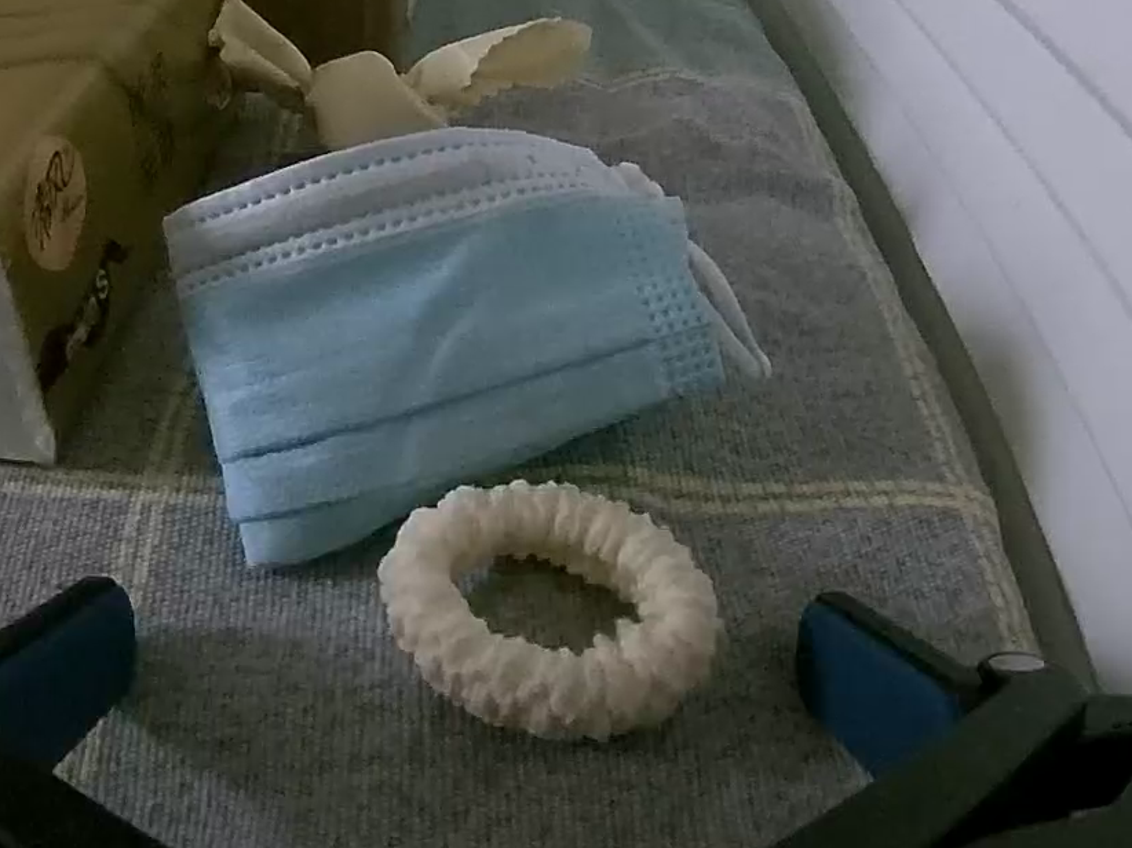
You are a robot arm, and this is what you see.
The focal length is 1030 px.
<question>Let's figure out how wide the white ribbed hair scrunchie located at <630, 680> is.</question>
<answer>The white ribbed hair scrunchie located at <630, 680> measures 47 millimeters across.</answer>
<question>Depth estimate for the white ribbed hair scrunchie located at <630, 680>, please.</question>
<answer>The photo places the white ribbed hair scrunchie located at <630, 680> at a depth of 131 millimeters.</answer>
